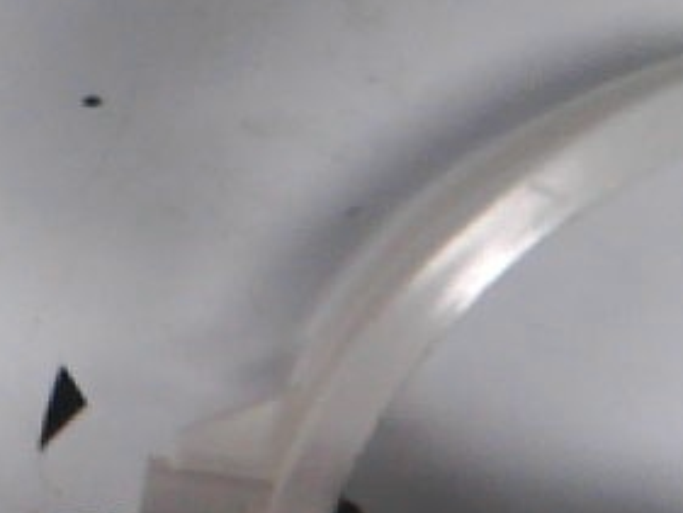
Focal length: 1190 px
**Please tell me the depth of the spot at <463, 387> as seen from the camera.
A) 5.8in B) 20.6in C) 10.9in**
A

**Quick one: depth of the spot at <42, 339>?
A) 10.6in B) 5.4in**
B

**Along the viewing direction, how far away is the spot at <343, 40>?
A) 1.2in B) 2.6in C) 5.4in D) 11.4in**
C

**How far from the camera would you say the spot at <655, 178> is?
A) 11.5in B) 5.7in C) 2.8in**
B

**Give me the range from the camera to the spot at <125, 436>.
A) 37.8in B) 19.9in C) 5.5in D) 10.5in**
C

**Estimate the camera's range to the spot at <613, 395>.
A) 5.9in B) 2.8in**
A

